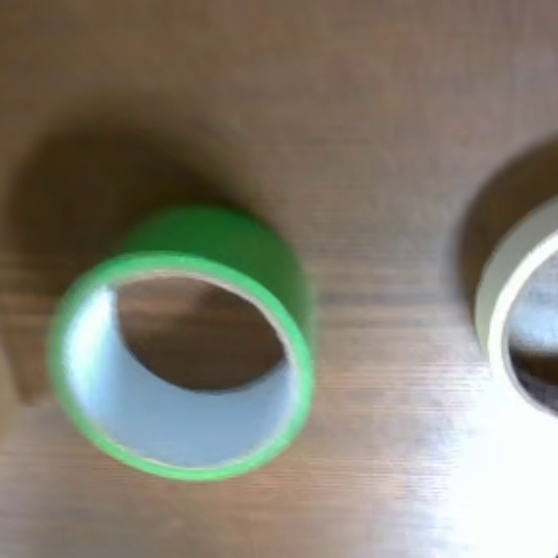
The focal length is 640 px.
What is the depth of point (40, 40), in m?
0.21
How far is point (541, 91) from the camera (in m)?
0.20
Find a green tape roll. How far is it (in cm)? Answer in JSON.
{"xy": [185, 433], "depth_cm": 24.9}
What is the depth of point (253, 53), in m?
0.21
